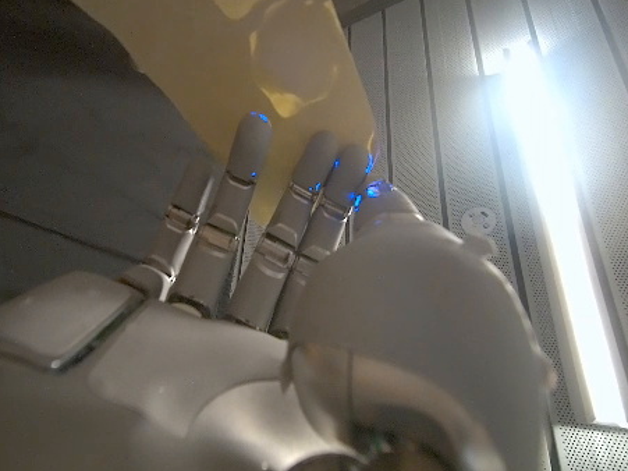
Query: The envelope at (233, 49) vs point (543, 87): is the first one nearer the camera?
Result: Yes.
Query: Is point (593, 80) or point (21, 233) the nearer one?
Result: Point (21, 233).
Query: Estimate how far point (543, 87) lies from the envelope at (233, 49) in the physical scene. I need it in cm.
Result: 165.1 cm.
